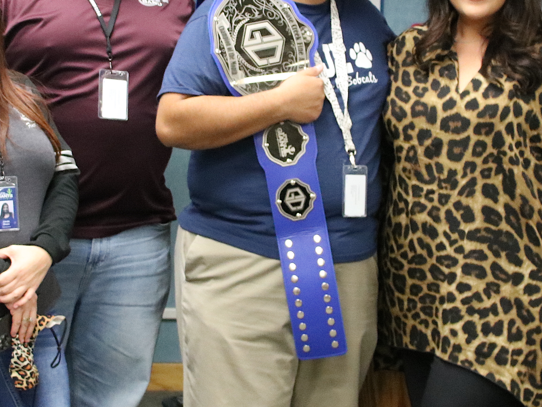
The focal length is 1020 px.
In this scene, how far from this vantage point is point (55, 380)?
2047mm

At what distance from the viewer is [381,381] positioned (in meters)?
2.42

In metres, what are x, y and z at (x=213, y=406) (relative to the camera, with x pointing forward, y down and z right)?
(2.15, 0.42, -0.12)

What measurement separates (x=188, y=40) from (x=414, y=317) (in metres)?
0.74

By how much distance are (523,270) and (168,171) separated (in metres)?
2.12

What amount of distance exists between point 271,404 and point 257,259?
306mm

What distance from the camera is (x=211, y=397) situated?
2157 mm

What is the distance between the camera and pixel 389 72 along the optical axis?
2.16 metres

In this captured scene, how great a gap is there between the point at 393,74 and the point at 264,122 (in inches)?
12.3

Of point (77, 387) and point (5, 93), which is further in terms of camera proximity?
point (77, 387)

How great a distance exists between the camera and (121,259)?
2287 millimetres

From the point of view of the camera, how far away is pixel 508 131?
1993 mm

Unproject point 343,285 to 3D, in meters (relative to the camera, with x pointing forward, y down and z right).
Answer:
(2.12, 0.17, 0.15)

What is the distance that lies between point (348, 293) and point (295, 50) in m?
0.51

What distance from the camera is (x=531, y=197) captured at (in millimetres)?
2032

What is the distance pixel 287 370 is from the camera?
7.04ft

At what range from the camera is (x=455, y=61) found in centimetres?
207

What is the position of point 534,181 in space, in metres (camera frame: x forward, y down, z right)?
(2.04, -0.05, 0.52)

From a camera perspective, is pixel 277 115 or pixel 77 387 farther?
pixel 77 387

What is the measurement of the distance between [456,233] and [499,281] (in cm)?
12
